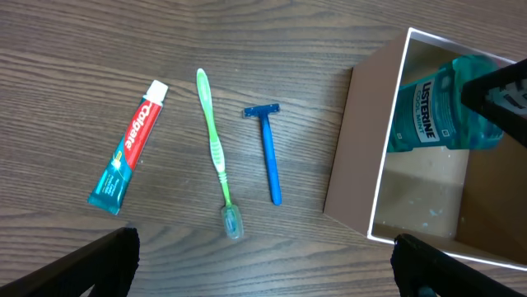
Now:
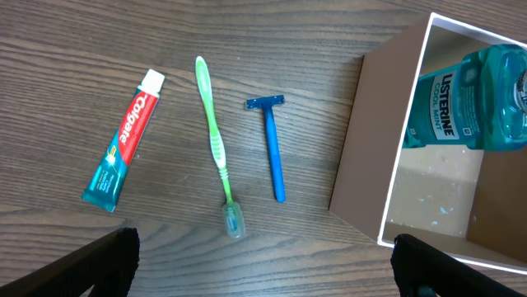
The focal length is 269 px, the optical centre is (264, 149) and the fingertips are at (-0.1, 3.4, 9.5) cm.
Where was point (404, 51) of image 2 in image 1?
[387, 62]
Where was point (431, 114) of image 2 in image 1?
[414, 119]
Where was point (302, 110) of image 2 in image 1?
[296, 117]
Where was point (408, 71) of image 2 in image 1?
[389, 80]
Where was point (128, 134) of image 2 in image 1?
[133, 140]
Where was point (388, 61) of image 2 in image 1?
[373, 71]
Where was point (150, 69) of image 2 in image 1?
[154, 80]
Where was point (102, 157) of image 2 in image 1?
[108, 163]
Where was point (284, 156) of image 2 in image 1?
[279, 161]
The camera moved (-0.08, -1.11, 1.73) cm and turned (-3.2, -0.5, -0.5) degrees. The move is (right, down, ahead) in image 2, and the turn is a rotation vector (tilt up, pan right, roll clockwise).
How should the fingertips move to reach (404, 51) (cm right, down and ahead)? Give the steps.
In image 1: (387, 62)
Lens distortion: small
Without the rotation = (387, 62) rotated by (3.2, 0.5, 0.5) degrees = (393, 46)
Parallax in x = 393 - 404 = -11 px
Pixels from centre = 393 - 264 = 129 px
Depth = (focal length * move right - pixels from centre * move ahead) / parallax = (269 * (-0.08) - 129 * 1.73) / (-11) = (-21.52 - 223.17) / (-11) = -244.69 / (-11) = 22.2 cm
Right of the camera ~ 11.8 cm
Down from the camera ~ -8.2 cm
From the fingertips = (right, down, depth) - fingertips = (11.8, -8.2, 22.2) - (-0.1, 3.4, 9.5) = (11.9, -11.6, 12.7) cm
Between the fingers? no
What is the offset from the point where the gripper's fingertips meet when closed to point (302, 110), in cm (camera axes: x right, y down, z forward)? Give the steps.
In image 1: (296, 117)
Lens distortion: small
Without the rotation = (296, 117) rotated by (3.2, 0.5, 0.5) degrees = (299, 102)
Parallax in y = 102 - 110 = -8 px, too small to triangulate
Estimated depth ~ 29.7 cm
Right of the camera = (x - centre x) * depth / focal length = (302 - 264) * 29.7 / 269 = 4.2 cm
Down from the camera = (y - centre y) * depth / focal length = (110 - 149) * 29.7 / 269 = -4.3 cm
From the fingertips = (right, down, depth) - fingertips = (4.2, -4.3, 29.7) - (-0.1, 3.4, 9.5) = (4.3, -7.7, 20.2) cm
Between the fingers? no
